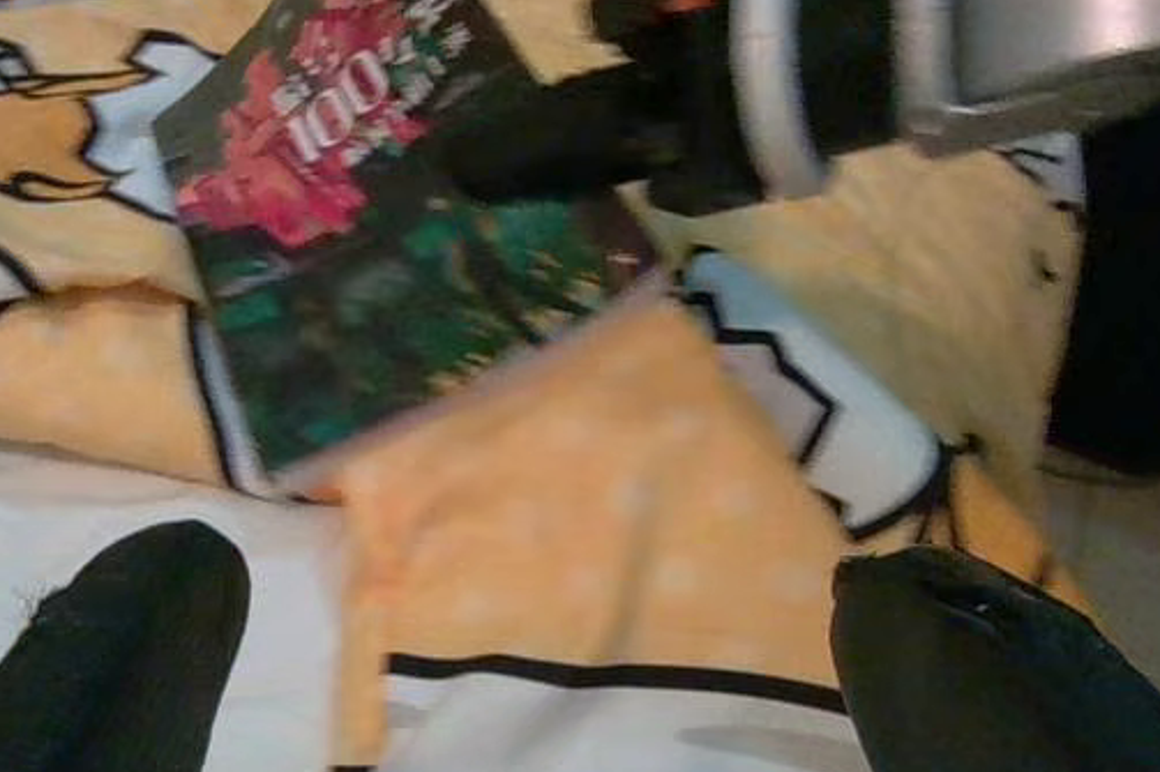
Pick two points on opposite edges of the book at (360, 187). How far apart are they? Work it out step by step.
True size ≈ 12.6 cm
Opposite edges: (204, 282), (534, 84)
Size in the image = sqrt((534 - 204)^2 + (282 - 84)^2) = 385 px
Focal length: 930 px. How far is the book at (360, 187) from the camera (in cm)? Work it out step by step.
Distance = focal length * true size / size in the image = 930 * 12.6 / 385 = 30.4 cm
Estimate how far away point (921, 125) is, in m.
0.213
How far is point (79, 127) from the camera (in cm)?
36.1
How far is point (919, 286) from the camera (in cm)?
39.1
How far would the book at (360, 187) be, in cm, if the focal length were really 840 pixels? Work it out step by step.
Distance = focal length * true size / size in the image = 840 * 12.6 / 385 = 27.5 cm
